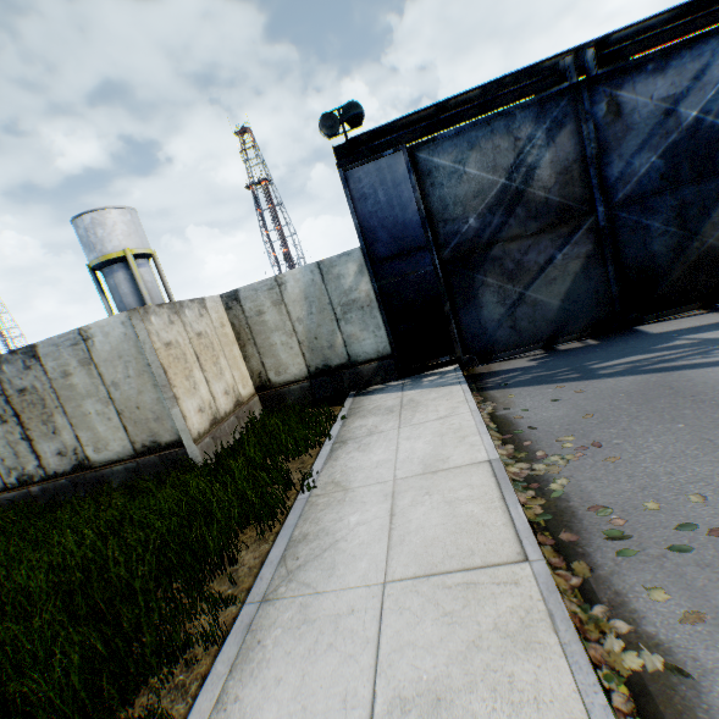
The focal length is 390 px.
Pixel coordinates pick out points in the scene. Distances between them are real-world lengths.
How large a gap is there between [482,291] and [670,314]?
14.4 ft

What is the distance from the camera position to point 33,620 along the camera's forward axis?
446 cm

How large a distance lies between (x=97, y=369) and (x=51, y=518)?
3.34 m

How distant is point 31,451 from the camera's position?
8.73 m

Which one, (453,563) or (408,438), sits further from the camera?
(408,438)

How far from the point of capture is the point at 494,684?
2.61 metres

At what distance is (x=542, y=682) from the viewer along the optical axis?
8.32 feet

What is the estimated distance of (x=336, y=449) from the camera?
23.8ft

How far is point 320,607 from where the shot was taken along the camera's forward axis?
3700mm

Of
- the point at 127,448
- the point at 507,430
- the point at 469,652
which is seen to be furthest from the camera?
the point at 127,448

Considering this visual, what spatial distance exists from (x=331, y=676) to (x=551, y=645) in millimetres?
1640

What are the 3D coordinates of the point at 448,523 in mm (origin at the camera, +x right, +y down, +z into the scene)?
(980, 1802, 4316)

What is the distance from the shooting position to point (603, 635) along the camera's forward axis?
2.90 m

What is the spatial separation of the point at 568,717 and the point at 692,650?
106cm

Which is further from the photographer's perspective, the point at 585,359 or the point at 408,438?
the point at 585,359

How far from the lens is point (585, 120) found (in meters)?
8.74

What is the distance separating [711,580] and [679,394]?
3638mm

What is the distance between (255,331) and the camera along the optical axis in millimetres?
10821

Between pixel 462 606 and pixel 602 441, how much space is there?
330 cm

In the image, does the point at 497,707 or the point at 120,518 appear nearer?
the point at 497,707

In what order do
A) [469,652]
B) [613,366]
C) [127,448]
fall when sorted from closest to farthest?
[469,652] < [613,366] < [127,448]

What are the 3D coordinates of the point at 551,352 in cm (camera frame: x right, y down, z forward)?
(465, -18, 956)

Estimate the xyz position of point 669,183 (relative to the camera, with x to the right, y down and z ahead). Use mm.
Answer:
(6907, -3923, 8831)
